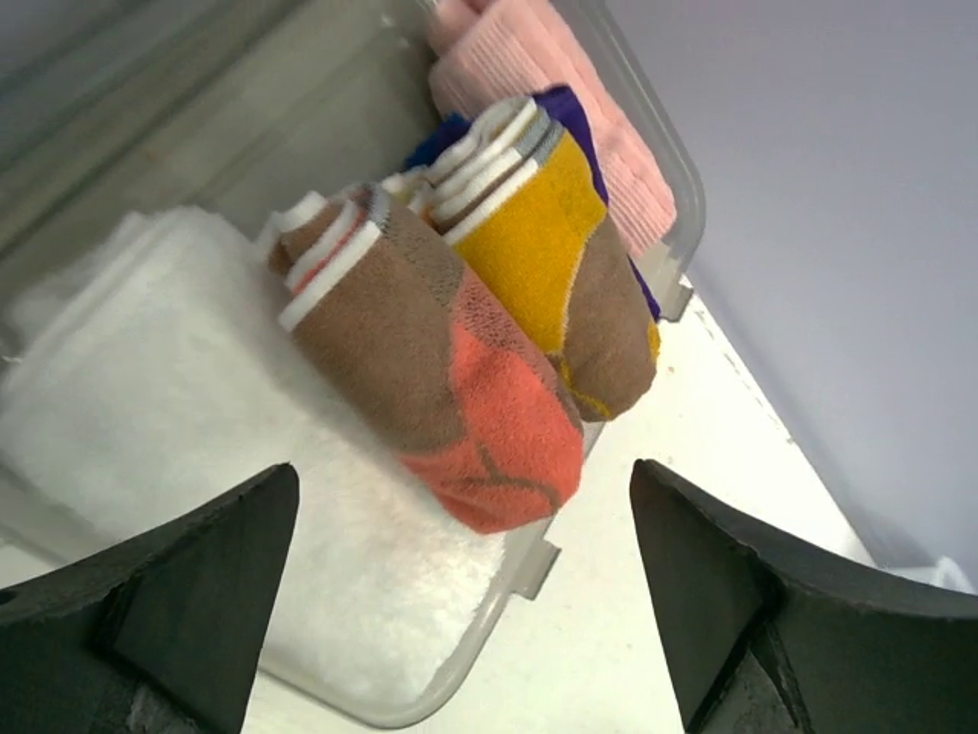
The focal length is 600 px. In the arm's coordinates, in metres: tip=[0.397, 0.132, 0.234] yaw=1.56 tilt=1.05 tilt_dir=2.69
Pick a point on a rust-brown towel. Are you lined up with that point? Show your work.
Rust-brown towel: at (391, 317)
Going straight down, the gripper lands at: (318, 448)
Error right in the image ≈ 0.011 m
Error up in the image ≈ 0.046 m
Image right, in the arm's axes = (cos(yaw), sin(yaw)) = (cos(1.56), sin(1.56)) = (0.011, 1.000)
Image up, in the arm's axes = (-sin(yaw), cos(yaw)) = (-1.000, 0.011)
Move = error right × image right + error up × image up = 0.011 × (0.011, 1.000) + 0.046 × (-1.000, 0.011) = (-0.046, 0.012) m
Goal = tip + move = (0.397, 0.132) + (-0.046, 0.012) = (0.351, 0.144) m
Distance to move = √((-0.046)² + 0.012²) = 0.048 m
Lined up (within 0.02 m)? 0.048 ≥ 0.02, so no
